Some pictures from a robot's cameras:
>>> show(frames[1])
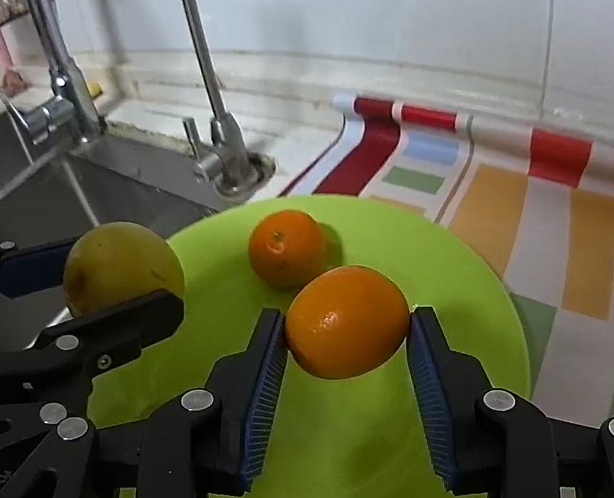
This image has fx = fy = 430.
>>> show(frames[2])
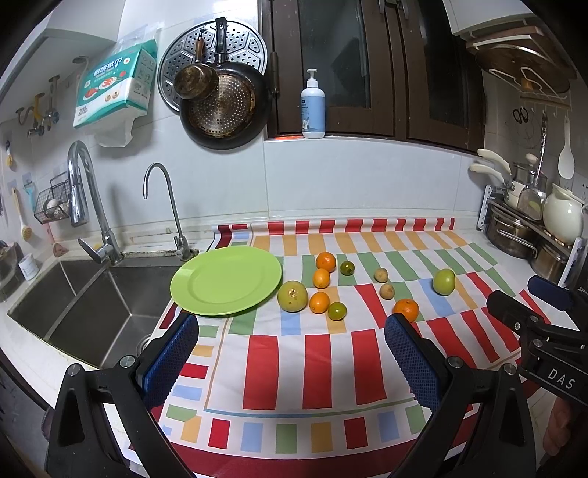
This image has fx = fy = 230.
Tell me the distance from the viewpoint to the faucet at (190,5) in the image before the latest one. 248 millimetres
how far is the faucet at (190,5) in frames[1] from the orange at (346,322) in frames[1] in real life 245 millimetres
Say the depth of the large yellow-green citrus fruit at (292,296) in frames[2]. 335 millimetres
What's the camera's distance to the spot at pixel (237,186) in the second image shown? 564 millimetres
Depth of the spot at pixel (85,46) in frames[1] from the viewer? 536 millimetres
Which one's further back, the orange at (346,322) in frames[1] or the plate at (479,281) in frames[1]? the plate
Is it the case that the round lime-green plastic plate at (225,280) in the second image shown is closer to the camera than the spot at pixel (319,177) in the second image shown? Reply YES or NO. YES
